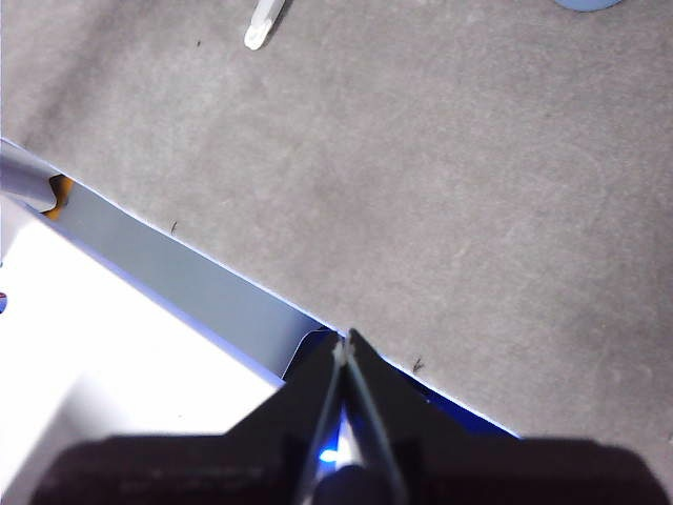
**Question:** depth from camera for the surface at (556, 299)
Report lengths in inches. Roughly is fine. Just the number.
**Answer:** 10

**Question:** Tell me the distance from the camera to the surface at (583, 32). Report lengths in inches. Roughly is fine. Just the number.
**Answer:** 11

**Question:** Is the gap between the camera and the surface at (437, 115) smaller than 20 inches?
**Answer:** yes

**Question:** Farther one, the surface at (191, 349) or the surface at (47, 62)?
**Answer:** surface at (47, 62)

